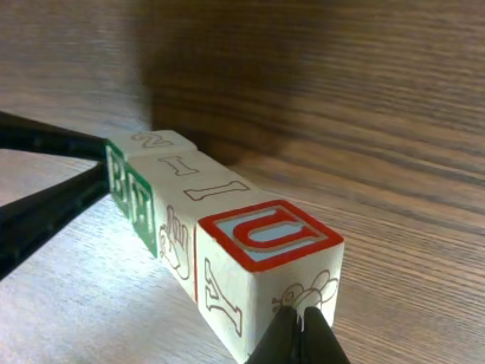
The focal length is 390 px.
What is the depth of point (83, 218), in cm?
23.9
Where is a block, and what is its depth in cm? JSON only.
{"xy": [269, 251], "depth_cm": 9.6}
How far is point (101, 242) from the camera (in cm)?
24.0
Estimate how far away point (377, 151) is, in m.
0.148
